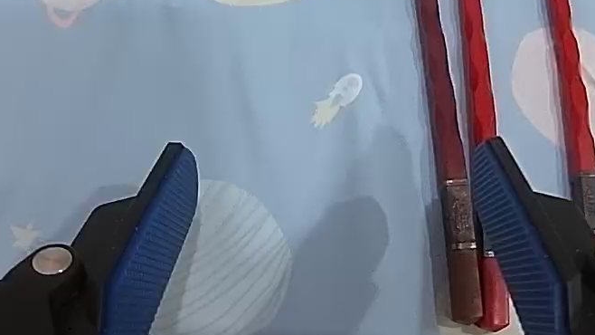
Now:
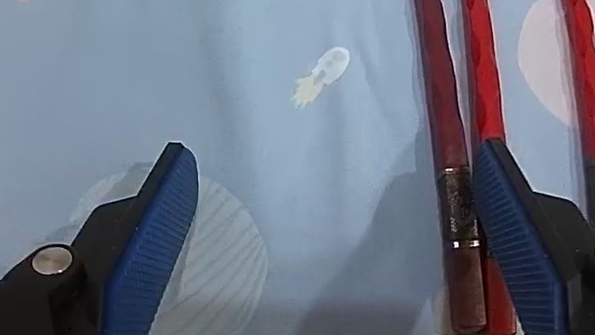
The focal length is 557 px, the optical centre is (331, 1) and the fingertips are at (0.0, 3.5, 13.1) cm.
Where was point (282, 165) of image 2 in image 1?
[302, 177]
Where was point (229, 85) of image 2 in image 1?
[255, 107]
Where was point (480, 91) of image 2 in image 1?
[478, 113]
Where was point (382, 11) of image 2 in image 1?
[391, 42]
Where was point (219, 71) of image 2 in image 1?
[246, 95]
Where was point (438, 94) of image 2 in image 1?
[440, 115]
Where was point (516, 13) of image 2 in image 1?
[510, 44]
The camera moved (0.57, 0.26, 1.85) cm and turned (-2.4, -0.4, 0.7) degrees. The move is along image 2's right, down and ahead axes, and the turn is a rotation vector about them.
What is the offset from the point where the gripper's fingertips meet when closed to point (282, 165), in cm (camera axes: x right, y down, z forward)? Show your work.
In image 1: (302, 177)
Lens distortion: small
With the camera's turn undone = (302, 177) rotated by (2.4, 0.4, -0.7) degrees = (308, 152)
Parallax in x = 308 − 282 = 26 px
Pixels from centre = 308 − 331 = -23 px
Depth = (focal length × move right − pixels from centre × move ahead) / parallax = (557 × 0.57 − (-23) × 1.85) / 26 = (317.49 − (-42.55)) / 26 = 360.04 / 26 = 13.8 cm
Right of the camera ≈ -1.3 cm
Down from the camera ≈ 4.2 cm
From the fingertips = (right, down, depth) − fingertips = (-1.3, 4.2, 13.8) − (0.0, 3.5, 13.1) = (-1.3, 0.7, 0.7) cm
Between the fingers? maybe
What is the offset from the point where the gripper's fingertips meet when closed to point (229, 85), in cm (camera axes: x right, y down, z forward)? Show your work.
In image 1: (255, 107)
Lens distortion: small
With the camera's turn undone = (255, 107) rotated by (2.4, 0.4, -0.7) degrees = (261, 84)
Parallax in x = 261 − 229 = 32 px
Pixels from centre = 261 − 331 = -70 px
Depth = (focal length × move right − pixels from centre × move ahead) / parallax = (557 × 0.57 − (-70) × 1.85) / 32 = (317.49 − (-129.5)) / 32 = 446.99 / 32 = 14.0 cm
Right of the camera = (x − centre x) × depth / focal length = (229 − 331) × 14.0 / 557 = -2.6 cm
Down from the camera = (y − centre y) × depth / focal length = (85 − 1) × 14.0 / 557 = 2.1 cm
From the fingertips = (right, down, depth) − fingertips = (-2.6, 2.1, 14.0) − (0.0, 3.5, 13.1) = (-2.6, -1.4, 0.9) cm
Between the fingers? maybe
